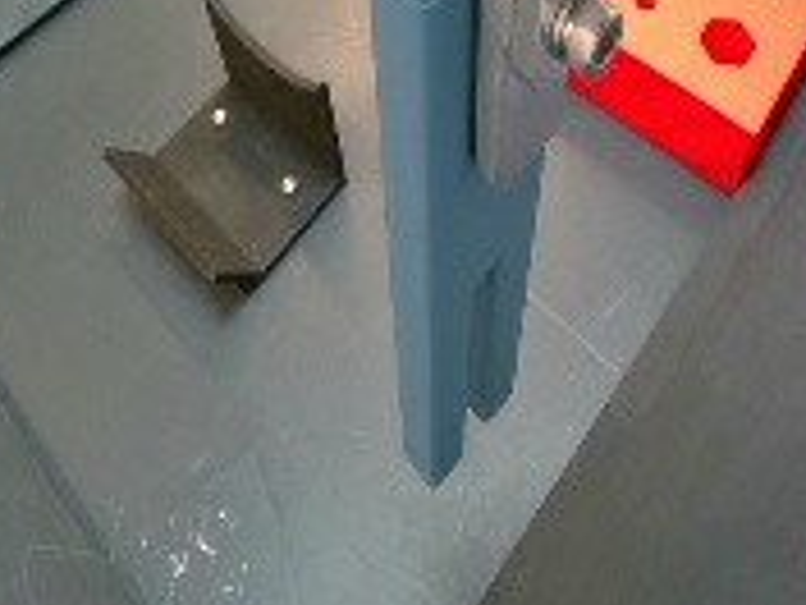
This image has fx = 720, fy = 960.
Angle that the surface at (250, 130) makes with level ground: 1 deg
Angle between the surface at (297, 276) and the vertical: 90 deg
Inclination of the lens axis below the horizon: 60 deg
